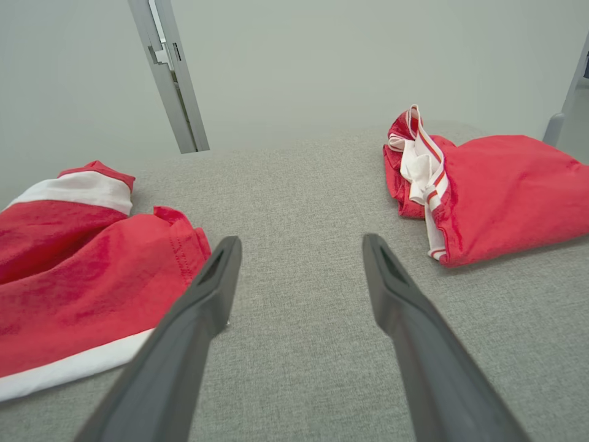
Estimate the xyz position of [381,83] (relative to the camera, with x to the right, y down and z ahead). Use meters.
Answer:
(0.211, -0.334, 0.737)

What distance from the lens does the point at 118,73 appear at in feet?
2.182

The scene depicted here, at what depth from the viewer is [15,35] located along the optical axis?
59.9cm

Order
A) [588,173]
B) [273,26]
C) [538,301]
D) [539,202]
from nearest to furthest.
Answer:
[538,301]
[539,202]
[588,173]
[273,26]

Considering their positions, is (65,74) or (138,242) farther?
(65,74)

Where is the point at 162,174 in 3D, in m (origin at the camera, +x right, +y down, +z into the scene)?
(-0.173, -0.061, 0.397)

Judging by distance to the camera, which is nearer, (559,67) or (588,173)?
(588,173)

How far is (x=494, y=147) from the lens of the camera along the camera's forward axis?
0.330 m

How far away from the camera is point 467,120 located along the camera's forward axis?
81.1 cm

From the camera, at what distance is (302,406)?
169 millimetres

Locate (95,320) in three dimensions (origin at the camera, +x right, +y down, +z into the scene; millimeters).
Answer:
(-138, 69, 206)

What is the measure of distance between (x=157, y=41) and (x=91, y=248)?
601 mm

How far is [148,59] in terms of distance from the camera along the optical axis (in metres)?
0.657

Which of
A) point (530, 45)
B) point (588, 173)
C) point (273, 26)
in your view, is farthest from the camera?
point (530, 45)

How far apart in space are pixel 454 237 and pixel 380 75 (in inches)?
24.58

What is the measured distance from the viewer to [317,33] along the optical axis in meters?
0.663

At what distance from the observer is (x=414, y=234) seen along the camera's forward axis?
0.260m

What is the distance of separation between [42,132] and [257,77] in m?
0.547

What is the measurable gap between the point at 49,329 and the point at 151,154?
653mm

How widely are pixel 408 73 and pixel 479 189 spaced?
23.03 inches

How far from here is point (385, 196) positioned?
1.005ft

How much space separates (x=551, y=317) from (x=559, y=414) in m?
0.061

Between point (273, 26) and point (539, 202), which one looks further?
point (273, 26)
